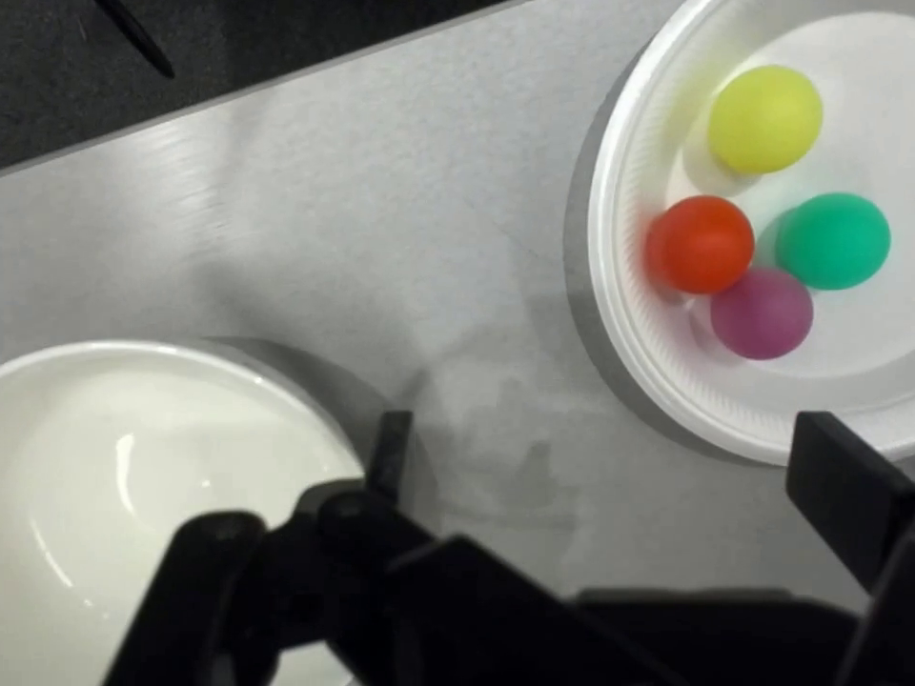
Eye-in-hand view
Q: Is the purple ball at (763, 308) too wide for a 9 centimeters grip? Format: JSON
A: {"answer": false}
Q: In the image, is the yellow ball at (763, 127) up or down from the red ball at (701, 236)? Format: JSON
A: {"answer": "up"}
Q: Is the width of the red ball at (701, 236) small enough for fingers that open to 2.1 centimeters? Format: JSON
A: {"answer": false}
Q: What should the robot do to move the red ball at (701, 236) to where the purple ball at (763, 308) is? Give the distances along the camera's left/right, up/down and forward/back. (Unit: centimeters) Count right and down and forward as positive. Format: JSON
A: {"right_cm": 2.7, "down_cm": 2.7, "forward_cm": 0.7}
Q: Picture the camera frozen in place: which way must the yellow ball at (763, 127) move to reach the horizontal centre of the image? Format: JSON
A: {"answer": "left"}
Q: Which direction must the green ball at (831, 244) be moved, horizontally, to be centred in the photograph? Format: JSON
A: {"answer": "left"}
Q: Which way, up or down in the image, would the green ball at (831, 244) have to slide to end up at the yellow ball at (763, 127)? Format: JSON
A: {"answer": "up"}
